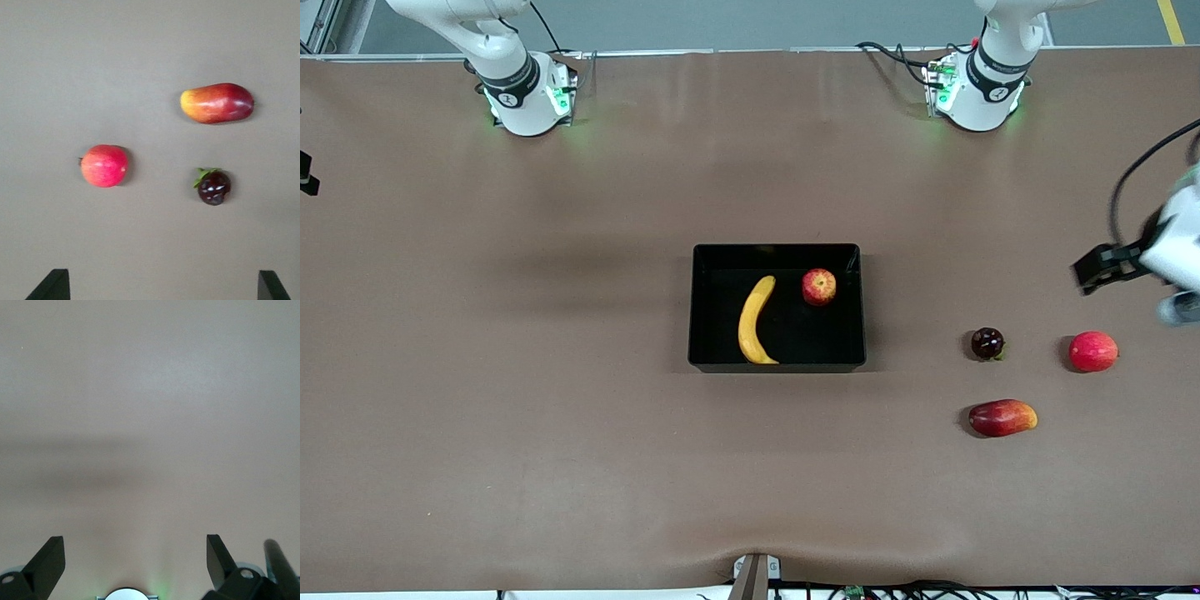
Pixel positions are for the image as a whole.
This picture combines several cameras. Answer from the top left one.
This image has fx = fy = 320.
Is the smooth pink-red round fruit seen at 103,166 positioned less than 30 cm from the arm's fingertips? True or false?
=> False.
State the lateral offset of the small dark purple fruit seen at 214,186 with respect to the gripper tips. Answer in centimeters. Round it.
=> Right: 6 cm.
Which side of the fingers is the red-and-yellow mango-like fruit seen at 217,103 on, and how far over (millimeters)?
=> Right: 64 mm.
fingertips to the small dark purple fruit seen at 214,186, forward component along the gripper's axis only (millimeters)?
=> Around 376 mm.
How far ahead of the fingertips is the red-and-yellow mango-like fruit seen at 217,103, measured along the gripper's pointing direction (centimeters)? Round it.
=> Around 36 cm.
